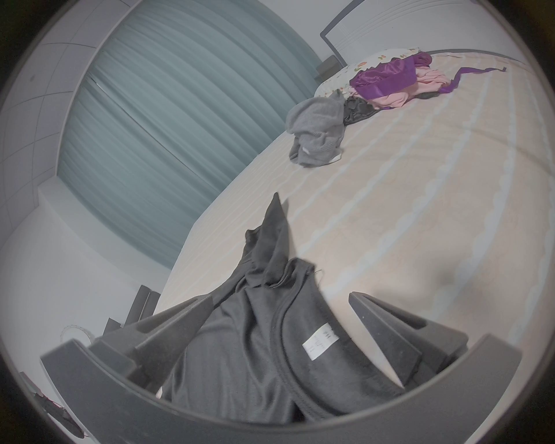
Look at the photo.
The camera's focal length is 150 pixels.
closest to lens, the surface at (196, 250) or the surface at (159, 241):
surface at (196, 250)
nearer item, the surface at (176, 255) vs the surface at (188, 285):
surface at (188, 285)
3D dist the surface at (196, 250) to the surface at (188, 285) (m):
0.23
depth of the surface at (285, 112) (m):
1.21
